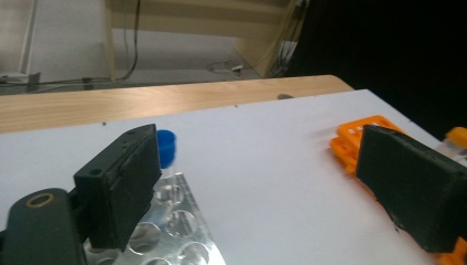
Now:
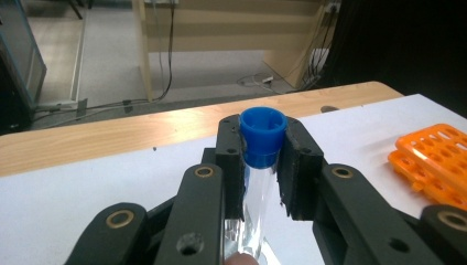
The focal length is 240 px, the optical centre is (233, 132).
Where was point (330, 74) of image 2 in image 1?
[296, 67]
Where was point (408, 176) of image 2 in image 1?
[344, 160]
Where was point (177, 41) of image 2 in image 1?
[144, 19]
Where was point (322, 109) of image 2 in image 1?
[279, 97]
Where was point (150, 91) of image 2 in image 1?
[113, 70]
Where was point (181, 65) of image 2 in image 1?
[148, 46]
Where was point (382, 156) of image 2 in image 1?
[326, 141]
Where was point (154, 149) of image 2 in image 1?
[104, 124]
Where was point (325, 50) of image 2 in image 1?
[293, 43]
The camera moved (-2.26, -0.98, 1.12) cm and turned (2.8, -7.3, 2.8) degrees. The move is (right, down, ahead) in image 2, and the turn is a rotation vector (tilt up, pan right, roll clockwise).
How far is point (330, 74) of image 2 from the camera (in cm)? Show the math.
Match in image 1: (296, 67)
Lens distortion: small
With the camera's turn undone = (296, 67) rotated by (-2.8, 7.3, -2.8) degrees = (326, 73)
Shift in x = 326 - 330 = -4 px, too small to triangulate
Depth by eye ≈ 145.9 cm
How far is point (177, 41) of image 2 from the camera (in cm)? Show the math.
Match in image 1: (144, 19)
Lens distortion: small
With the camera's turn undone = (144, 19) rotated by (-2.8, 7.3, -2.8) degrees = (174, 40)
Shift in x = 174 - 177 = -3 px, too small to triangulate
Depth by eye ≈ 142.1 cm
